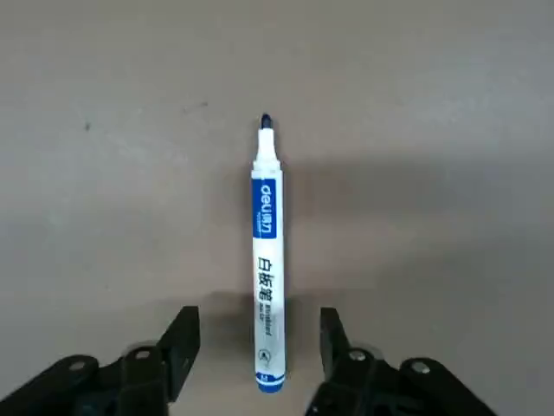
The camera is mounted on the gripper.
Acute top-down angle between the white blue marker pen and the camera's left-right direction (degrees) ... 89°
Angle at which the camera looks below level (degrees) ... 85°
